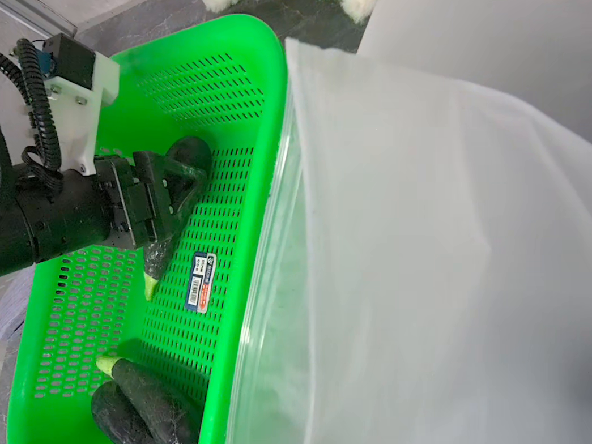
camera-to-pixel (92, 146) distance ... 290 mm
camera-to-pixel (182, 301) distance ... 381 mm
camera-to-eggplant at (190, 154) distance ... 378 mm
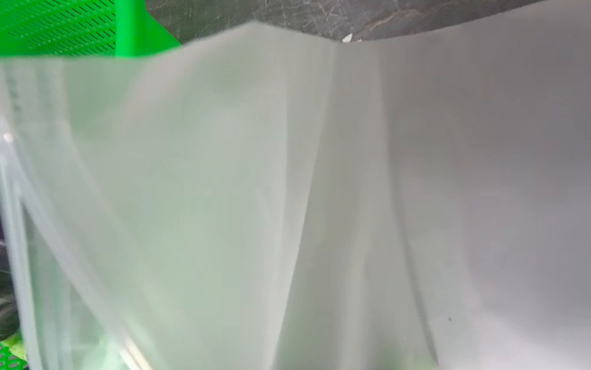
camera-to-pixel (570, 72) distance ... 182 mm
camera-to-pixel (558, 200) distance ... 179 mm
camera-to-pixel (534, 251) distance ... 181 mm
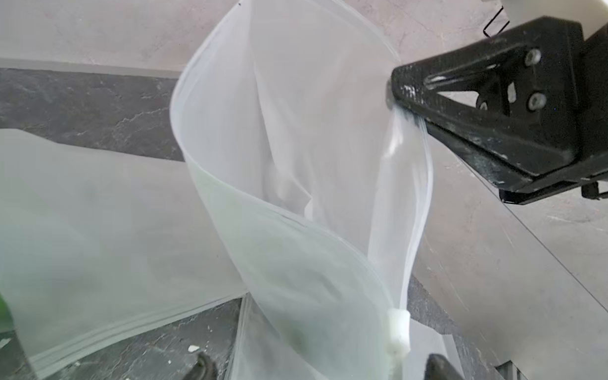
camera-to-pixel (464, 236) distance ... 592 mm
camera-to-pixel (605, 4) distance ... 143 mm
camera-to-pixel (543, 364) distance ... 567 mm
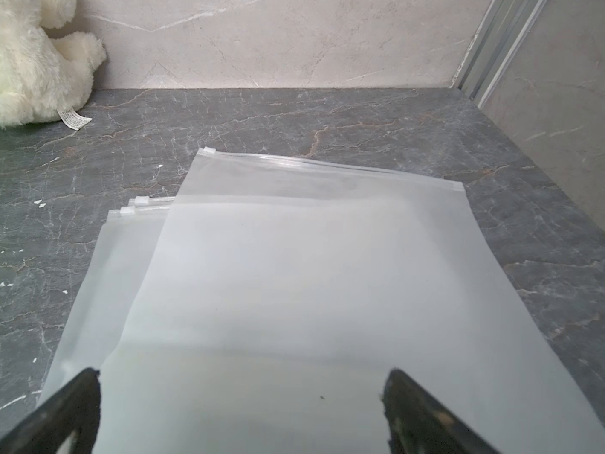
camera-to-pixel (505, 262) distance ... 238 mm
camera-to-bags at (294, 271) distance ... 203 mm
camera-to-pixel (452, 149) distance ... 324 mm
